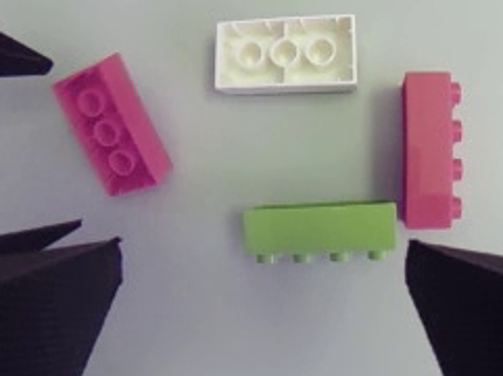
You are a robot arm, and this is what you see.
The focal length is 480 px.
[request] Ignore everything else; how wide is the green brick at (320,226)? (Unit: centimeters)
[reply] 2.1 cm
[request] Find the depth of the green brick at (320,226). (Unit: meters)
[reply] 0.188 m
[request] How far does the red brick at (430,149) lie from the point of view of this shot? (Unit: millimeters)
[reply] 181 mm
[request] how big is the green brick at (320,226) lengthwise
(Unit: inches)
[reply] 2.5 in
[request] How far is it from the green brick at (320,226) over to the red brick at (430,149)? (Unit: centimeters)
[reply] 5.4 cm
